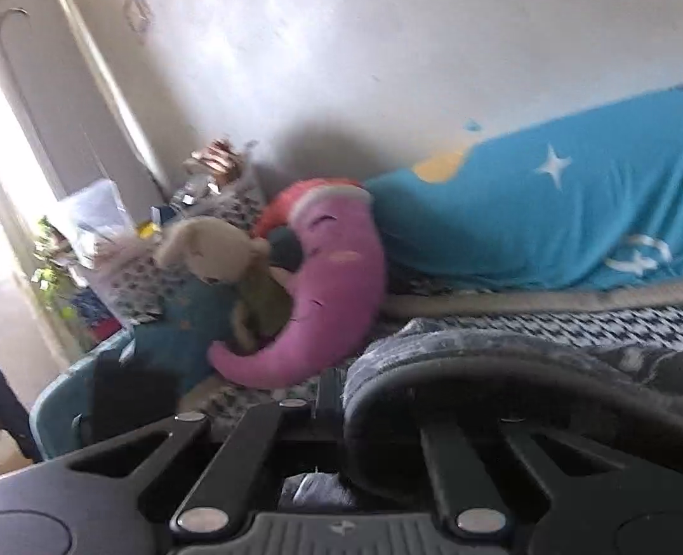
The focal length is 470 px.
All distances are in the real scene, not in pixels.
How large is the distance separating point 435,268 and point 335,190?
0.600 ft

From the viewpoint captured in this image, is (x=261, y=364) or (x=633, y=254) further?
(x=261, y=364)

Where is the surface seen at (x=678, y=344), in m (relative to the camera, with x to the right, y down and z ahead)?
(0.268, 0.054, 0.304)

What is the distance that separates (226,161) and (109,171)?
0.72 m

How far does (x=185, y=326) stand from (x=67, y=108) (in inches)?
41.64

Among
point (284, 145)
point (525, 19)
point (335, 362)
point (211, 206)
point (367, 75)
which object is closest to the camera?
point (525, 19)

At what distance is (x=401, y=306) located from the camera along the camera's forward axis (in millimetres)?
649

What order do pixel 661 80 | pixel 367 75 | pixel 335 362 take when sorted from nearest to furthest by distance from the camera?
1. pixel 661 80
2. pixel 335 362
3. pixel 367 75

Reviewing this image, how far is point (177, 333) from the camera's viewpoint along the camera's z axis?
2.318ft

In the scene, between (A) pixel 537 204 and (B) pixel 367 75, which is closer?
(A) pixel 537 204

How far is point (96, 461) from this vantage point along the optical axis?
2.73 inches

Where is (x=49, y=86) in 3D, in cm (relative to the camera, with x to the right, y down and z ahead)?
(-95.1, -61.5, 123.4)

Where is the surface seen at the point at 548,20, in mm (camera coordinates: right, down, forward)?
(232, -288, 439)

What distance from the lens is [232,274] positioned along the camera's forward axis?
27.63 inches

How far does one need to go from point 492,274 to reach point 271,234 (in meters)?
0.38

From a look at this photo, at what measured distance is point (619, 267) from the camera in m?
0.41

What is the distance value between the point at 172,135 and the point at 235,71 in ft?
1.59

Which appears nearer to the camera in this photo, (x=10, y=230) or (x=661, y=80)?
(x=661, y=80)

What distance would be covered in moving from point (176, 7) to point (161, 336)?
812mm

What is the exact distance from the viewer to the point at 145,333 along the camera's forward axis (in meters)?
0.68

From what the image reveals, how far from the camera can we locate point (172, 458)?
7.2cm

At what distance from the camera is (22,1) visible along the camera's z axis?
118.9cm

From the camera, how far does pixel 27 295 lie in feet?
6.53
